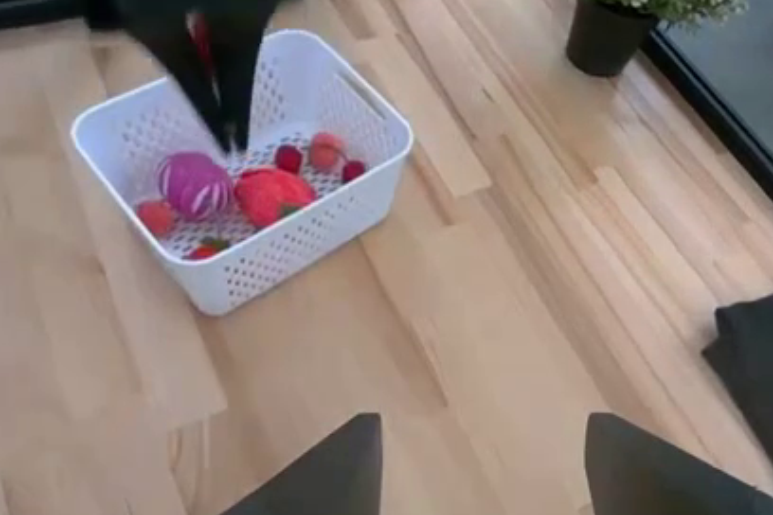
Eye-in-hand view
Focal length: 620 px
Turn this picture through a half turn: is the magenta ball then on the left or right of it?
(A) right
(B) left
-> (A) right
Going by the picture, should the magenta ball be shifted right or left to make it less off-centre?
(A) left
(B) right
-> (B) right
